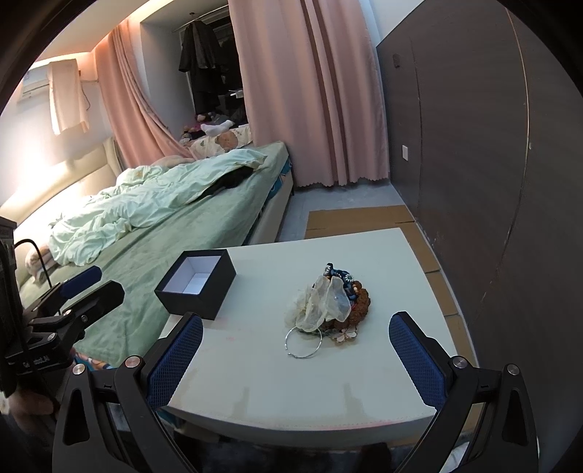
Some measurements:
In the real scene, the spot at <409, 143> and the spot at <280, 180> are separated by 82.6 cm, point to point.
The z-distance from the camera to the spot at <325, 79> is 122.8 cm.
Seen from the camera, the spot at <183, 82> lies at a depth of 191.7 cm.
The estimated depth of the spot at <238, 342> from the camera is 29.2 cm.
